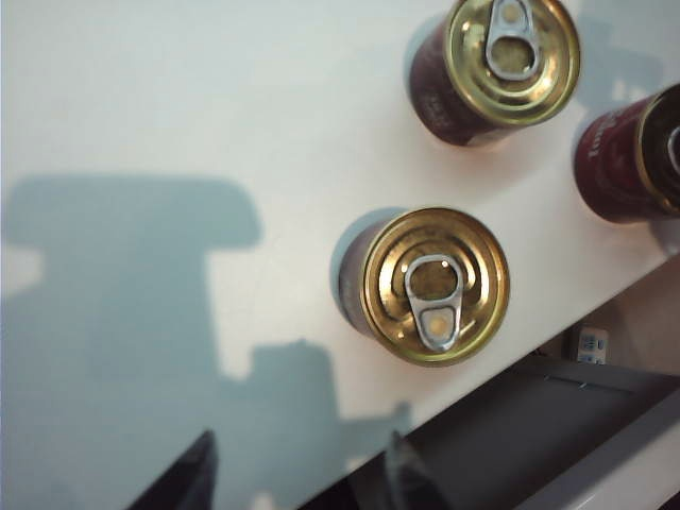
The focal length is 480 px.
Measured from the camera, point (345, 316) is 189 mm away.
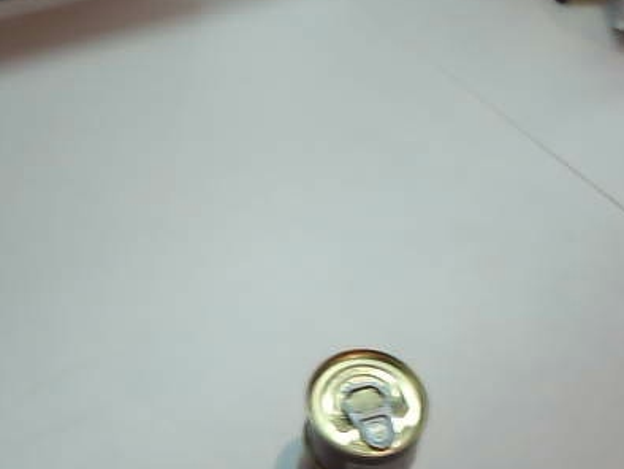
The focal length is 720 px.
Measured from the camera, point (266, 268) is 508 mm away.
